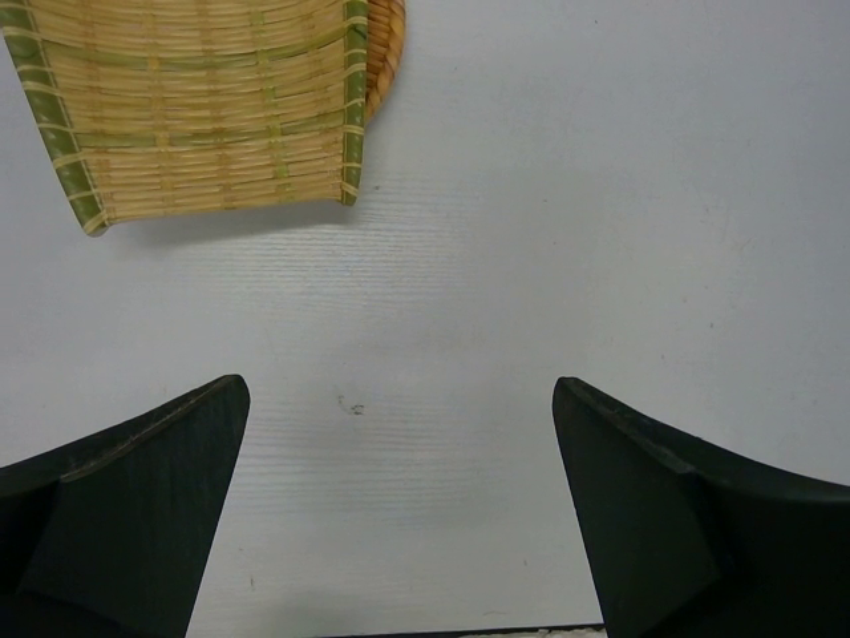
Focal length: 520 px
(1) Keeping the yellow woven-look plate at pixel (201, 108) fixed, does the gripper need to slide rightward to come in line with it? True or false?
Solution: false
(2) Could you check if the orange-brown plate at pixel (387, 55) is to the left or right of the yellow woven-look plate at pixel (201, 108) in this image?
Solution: right
